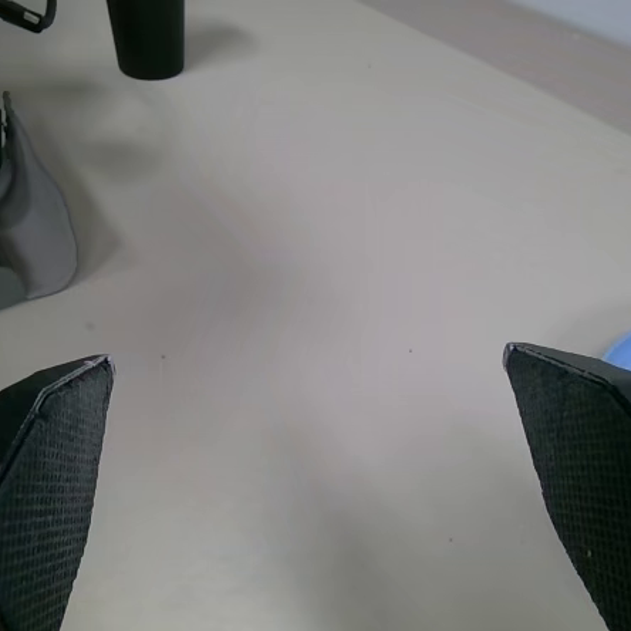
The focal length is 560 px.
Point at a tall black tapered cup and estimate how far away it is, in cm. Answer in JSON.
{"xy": [149, 27], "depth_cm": 46.1}
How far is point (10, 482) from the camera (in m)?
0.063
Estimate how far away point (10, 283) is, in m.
0.292
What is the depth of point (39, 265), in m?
0.322
